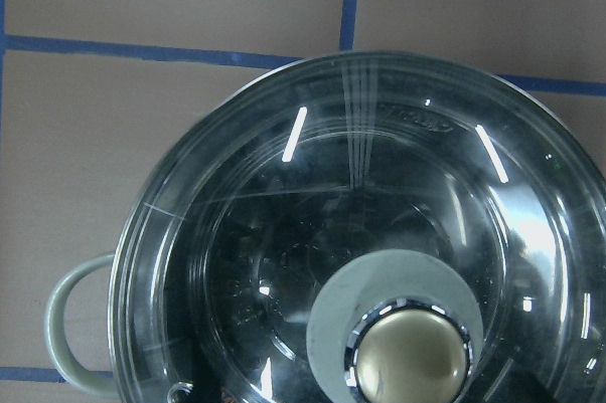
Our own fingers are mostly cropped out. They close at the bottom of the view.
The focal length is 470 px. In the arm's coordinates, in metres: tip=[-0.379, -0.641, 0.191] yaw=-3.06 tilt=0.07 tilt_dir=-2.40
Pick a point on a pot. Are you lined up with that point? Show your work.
Pot: at (406, 287)
Spot straight below the gripper: (360, 385)
Gap right in the picture ≈ 0.019 m
Gap up in the picture ≈ 0.032 m
Picture right, in the arm's axes = (cos(yaw), sin(yaw)) = (cos(-3.06), sin(-3.06)) = (-0.997, -0.082)
Picture up, in the arm's axes = (-sin(yaw), cos(yaw)) = (0.082, -0.997)
Move = gap right * picture right + gap up * picture up = 0.019 * (-0.997, -0.082) + 0.032 * (0.082, -0.997) = (-0.016, -0.033) m
Goal = tip + move = (-0.379, -0.641) + (-0.016, -0.033) = (-0.395, -0.674) m
Length of the move = sqrt((-0.016)^2 + (-0.033)^2) = 0.037 m
Lined up (within 0.02 m)? 0.037 >= 0.02, so no
